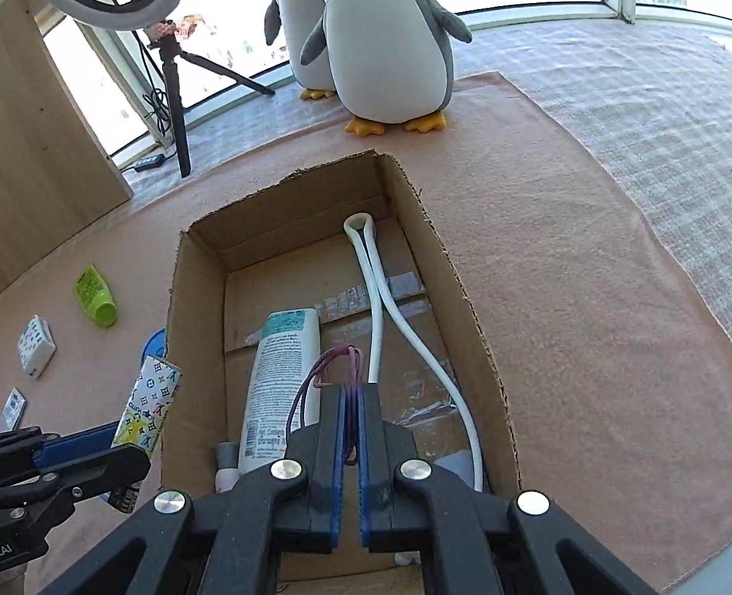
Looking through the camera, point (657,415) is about 0.17m away.
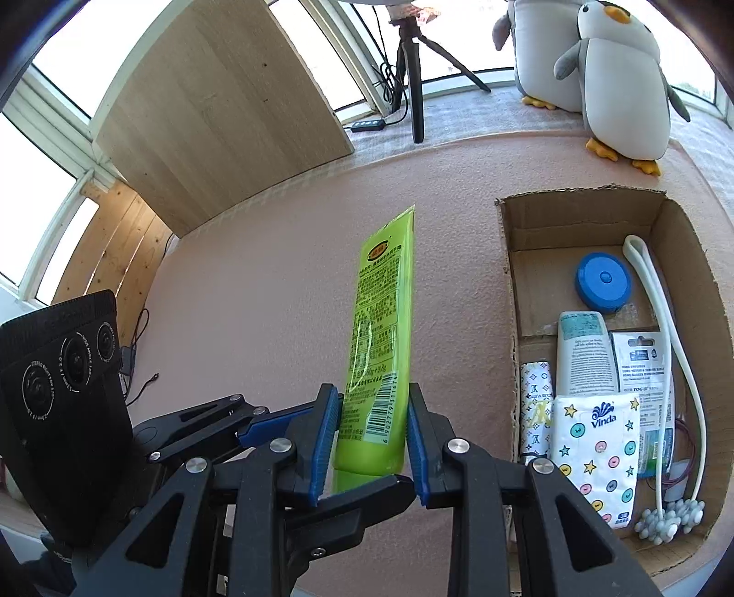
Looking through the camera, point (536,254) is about 0.20m away.
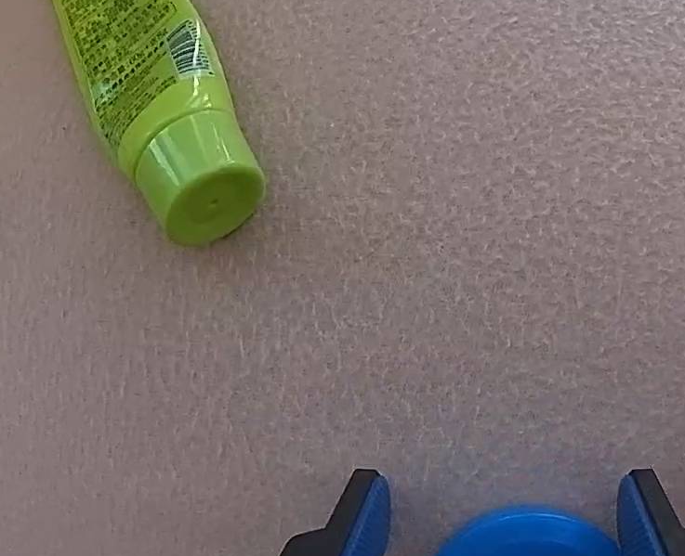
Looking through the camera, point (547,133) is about 0.13m away.
